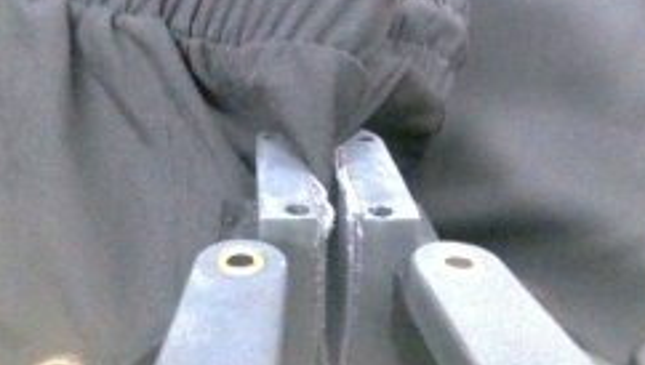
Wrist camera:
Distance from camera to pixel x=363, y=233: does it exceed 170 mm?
no

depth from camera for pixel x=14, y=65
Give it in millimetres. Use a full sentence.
Relative to the camera, pixel x=14, y=65 sits at a depth of 140 mm.

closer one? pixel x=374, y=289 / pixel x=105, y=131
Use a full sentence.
Depth-wise, of pixel x=374, y=289 and pixel x=105, y=131, the nearer is pixel x=374, y=289.

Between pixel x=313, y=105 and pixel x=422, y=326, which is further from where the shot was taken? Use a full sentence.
Depth comparison of pixel x=422, y=326 and pixel x=313, y=105: the farther is pixel x=313, y=105.

